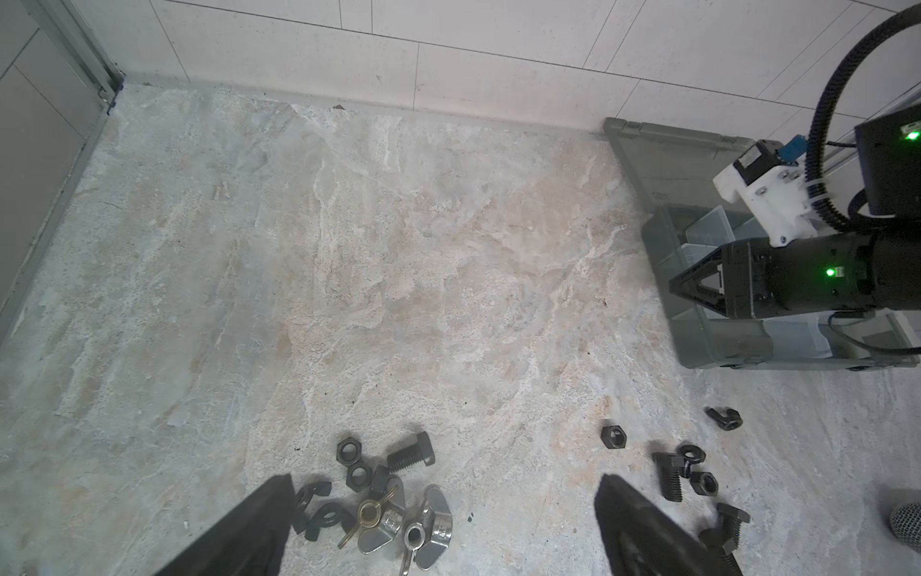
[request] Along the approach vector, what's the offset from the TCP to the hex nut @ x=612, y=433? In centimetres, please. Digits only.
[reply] 18.1
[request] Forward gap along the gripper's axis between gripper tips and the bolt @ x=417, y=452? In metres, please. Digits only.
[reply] 0.140
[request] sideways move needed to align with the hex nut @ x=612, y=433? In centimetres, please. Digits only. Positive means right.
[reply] 17.7
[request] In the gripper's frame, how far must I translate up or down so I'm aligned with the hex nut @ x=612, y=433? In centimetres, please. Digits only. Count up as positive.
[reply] -17.4
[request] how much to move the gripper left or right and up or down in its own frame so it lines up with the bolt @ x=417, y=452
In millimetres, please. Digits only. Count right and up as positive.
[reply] -23, -149
